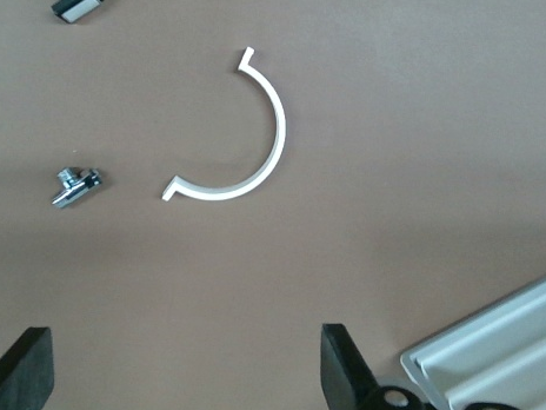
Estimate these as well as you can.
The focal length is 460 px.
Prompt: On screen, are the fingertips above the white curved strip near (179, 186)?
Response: No.

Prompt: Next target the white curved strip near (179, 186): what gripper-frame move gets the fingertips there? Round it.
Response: Travel 1 inch to the left, 0 inches up and 14 inches forward.

